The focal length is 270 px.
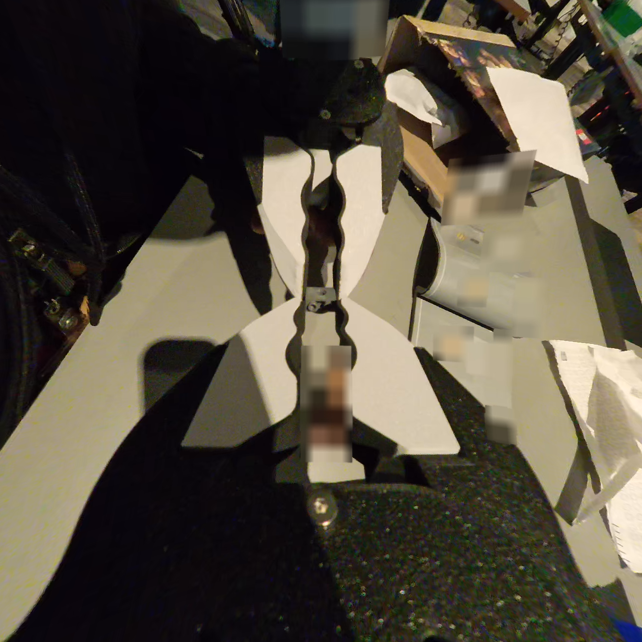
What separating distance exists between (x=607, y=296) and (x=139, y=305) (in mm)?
634

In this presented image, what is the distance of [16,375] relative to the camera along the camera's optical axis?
143 mm

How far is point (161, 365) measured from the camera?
0.603ft

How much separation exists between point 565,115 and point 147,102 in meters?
0.512

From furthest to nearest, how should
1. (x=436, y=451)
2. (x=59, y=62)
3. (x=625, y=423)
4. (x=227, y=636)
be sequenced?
(x=625, y=423) > (x=59, y=62) > (x=436, y=451) > (x=227, y=636)

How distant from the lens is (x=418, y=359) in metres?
0.090

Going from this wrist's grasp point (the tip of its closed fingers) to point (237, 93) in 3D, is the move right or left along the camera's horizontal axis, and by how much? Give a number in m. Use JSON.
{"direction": "left", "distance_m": 0.071}

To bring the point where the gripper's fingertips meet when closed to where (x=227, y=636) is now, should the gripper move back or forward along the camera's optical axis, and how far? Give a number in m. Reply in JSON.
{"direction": "back", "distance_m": 0.107}

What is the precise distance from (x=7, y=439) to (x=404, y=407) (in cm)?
21.6

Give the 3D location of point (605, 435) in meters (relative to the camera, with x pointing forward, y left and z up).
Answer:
(0.285, -0.301, -0.121)

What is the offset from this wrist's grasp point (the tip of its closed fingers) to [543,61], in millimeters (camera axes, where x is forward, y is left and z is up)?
(3418, -2943, 3428)

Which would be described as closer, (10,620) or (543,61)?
(10,620)

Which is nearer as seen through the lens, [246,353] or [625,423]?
[246,353]

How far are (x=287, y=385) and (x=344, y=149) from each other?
151mm

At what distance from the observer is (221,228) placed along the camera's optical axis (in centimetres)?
23.6

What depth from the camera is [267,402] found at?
0.074 meters

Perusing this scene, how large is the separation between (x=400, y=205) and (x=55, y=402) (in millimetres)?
361

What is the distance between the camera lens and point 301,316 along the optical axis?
12.1cm

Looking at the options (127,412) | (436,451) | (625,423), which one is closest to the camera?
(436,451)

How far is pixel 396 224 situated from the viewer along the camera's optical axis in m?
0.316

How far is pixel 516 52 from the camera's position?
1.507 ft

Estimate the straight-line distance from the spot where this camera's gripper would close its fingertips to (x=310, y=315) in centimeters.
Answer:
9.3

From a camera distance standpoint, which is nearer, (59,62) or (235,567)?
(235,567)

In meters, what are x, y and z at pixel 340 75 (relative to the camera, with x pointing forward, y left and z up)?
(0.155, -0.011, 0.141)

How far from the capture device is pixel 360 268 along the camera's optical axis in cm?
14.8

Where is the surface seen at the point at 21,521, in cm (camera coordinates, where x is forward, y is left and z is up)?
(13.7, 15.3, -10.2)

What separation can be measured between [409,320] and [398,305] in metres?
0.019
